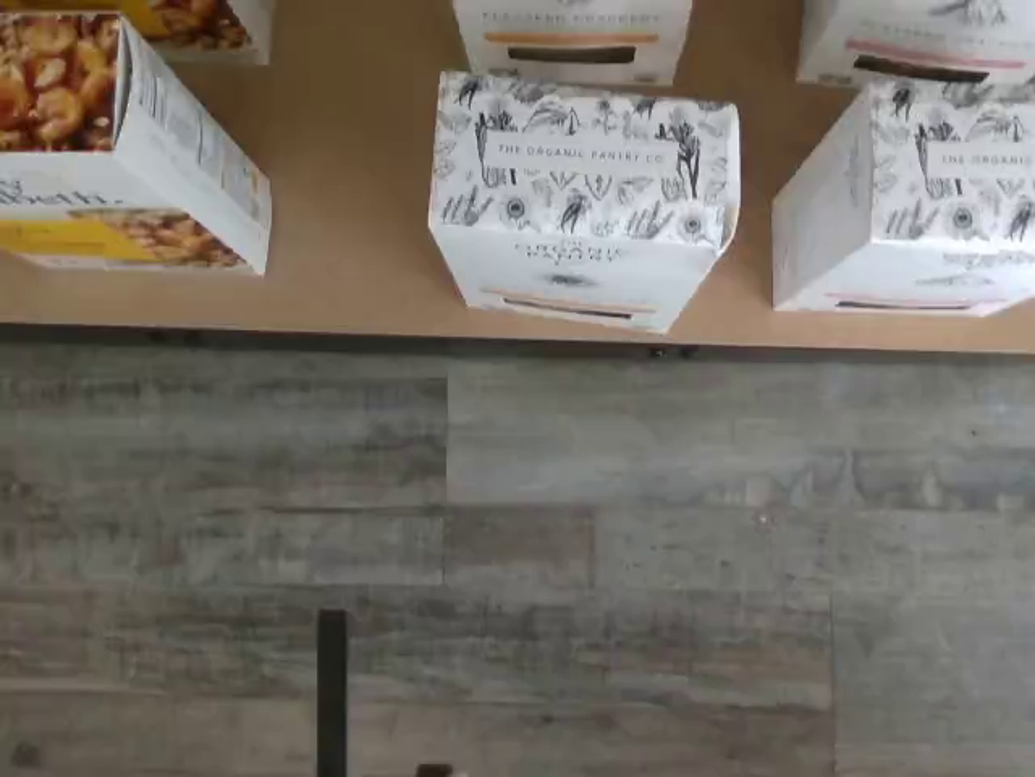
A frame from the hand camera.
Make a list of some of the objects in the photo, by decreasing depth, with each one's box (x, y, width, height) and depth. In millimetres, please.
1. white patterned cardboard box: [454, 0, 238, 86], 519 mm
2. white patterned cardboard box: [799, 0, 236, 86], 515 mm
3. white patterned cardboard box: [773, 81, 262, 235], 388 mm
4. white patterned cardboard box: [429, 73, 312, 259], 387 mm
5. yellow and white food box: [0, 13, 272, 261], 384 mm

